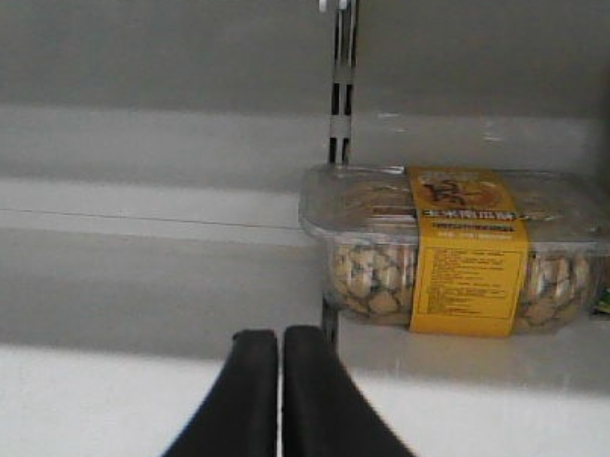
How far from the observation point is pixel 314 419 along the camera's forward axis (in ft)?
0.292

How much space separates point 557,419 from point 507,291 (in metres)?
0.094

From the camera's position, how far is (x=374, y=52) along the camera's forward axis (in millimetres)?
635

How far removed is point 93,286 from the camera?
0.630 meters

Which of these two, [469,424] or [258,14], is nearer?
[469,424]

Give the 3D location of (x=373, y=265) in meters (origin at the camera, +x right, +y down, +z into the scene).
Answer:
(0.050, 0.027, 0.551)

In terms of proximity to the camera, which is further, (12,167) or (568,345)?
(12,167)

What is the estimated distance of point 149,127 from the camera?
68.0 centimetres

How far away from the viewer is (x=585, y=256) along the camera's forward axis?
1.725ft

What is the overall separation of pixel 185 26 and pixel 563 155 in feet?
1.133

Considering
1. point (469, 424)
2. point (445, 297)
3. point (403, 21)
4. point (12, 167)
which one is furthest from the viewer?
point (12, 167)

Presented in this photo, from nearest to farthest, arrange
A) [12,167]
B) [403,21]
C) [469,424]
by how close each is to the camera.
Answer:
[469,424] → [403,21] → [12,167]

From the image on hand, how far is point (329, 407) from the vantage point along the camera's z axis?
3.60 inches

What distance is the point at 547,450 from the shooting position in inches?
18.00

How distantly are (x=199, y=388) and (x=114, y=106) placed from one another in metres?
0.296

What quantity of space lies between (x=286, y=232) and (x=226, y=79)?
0.154m

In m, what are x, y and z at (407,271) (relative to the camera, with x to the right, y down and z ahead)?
(0.074, 0.031, 0.543)

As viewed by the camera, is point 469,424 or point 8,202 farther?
point 8,202

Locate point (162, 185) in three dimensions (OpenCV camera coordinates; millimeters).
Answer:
(-134, -41, 701)

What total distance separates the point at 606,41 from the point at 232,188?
341 mm

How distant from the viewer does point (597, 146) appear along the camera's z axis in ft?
2.131

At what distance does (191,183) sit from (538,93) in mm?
317

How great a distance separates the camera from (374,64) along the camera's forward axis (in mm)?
639
